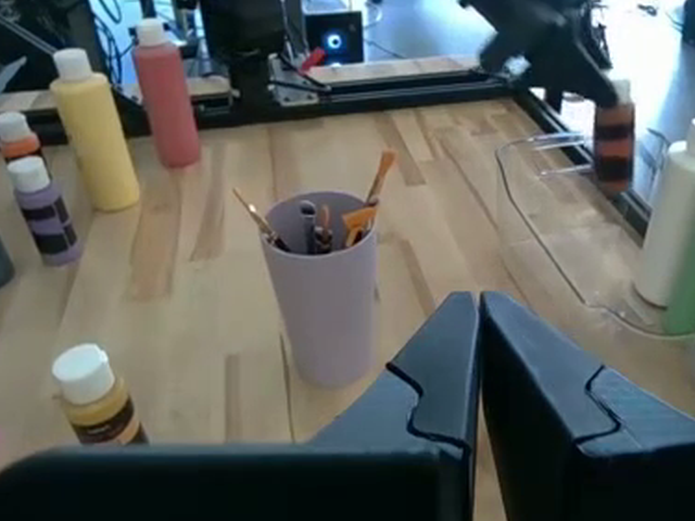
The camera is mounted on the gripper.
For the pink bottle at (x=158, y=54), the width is 47 millimetres.
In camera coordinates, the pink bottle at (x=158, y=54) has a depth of 636 millimetres.
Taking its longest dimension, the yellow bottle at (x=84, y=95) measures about 165 millimetres.
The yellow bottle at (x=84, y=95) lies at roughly 557 millimetres from the camera.
